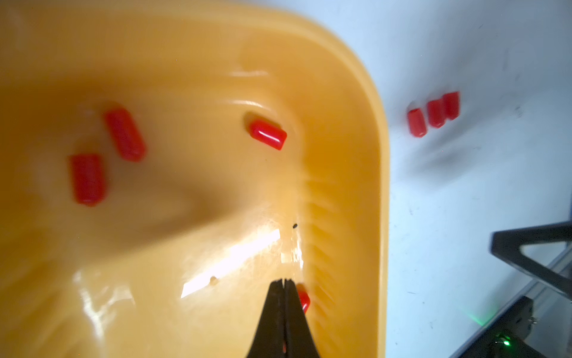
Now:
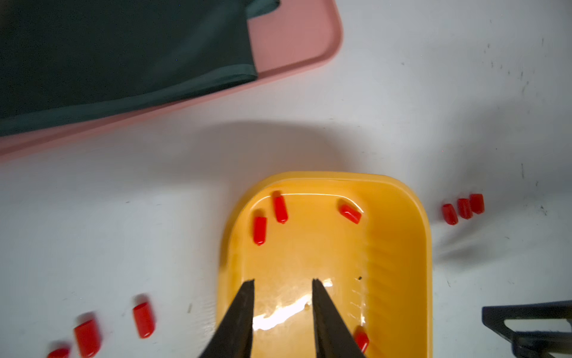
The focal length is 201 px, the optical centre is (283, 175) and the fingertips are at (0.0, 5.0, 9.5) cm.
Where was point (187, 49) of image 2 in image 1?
out of view
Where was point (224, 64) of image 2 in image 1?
out of view
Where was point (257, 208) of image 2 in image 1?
[74, 139]
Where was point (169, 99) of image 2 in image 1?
out of view
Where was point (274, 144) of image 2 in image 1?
out of view
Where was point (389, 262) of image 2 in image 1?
[330, 199]
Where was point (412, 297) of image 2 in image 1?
[360, 246]
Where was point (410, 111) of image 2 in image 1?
out of view
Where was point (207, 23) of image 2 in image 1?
out of view
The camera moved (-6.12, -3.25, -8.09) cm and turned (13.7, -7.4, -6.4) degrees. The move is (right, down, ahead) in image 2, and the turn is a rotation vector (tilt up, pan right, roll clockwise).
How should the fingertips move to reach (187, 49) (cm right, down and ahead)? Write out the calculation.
Same point in image 1: out of view, so can't triangulate
Depth ≈ 17.0 cm
Right of the camera ≈ -8.2 cm
Down from the camera ≈ -10.0 cm
Offset = (right, down, depth) - fingertips = (-8.2, -10.0, 17.0) - (0.0, 5.0, 9.5) = (-8.2, -15.0, 7.5) cm
Would the fingertips close on that exact spot? no
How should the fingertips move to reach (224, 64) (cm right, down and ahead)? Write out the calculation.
Same point in image 1: out of view, so can't triangulate
Depth ≈ 17.1 cm
Right of the camera ≈ -5.0 cm
Down from the camera ≈ -8.9 cm
Offset = (right, down, depth) - fingertips = (-5.0, -8.9, 17.1) - (0.0, 5.0, 9.5) = (-5.0, -13.9, 7.6) cm
Would the fingertips close on that exact spot? no
